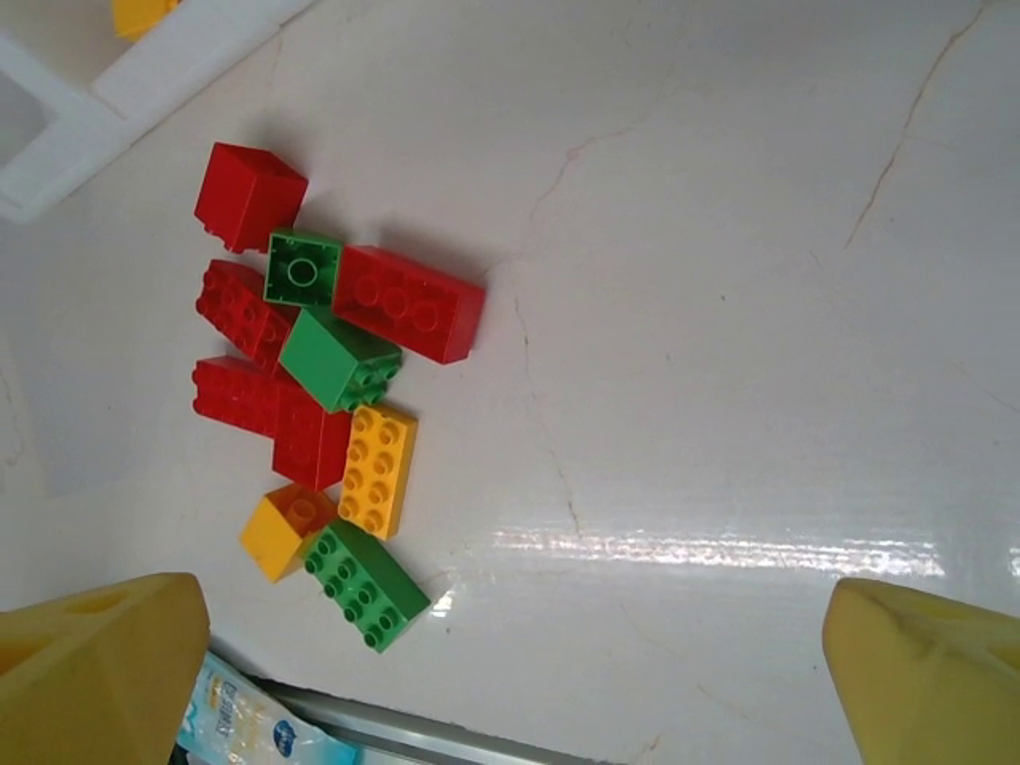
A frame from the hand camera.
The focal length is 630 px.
Input: How far is the green block at (376, 596) to the orange-yellow brick at (384, 431)?
1: 82 millimeters 2: 51 millimeters
Output: 1
Input: teleop here, will the green block at (376, 596) fit between the pads at 53 millimeters open?
1: Yes 2: No
Output: 1
Input: I'm wondering whether the red lego brick at (399, 298) is less wide than 72 millimeters.
1: No 2: Yes
Output: 2
Input: Which one's further back, the green block at (376, 596) or the red lego brick at (399, 298)?
1: the green block 2: the red lego brick
Output: 1
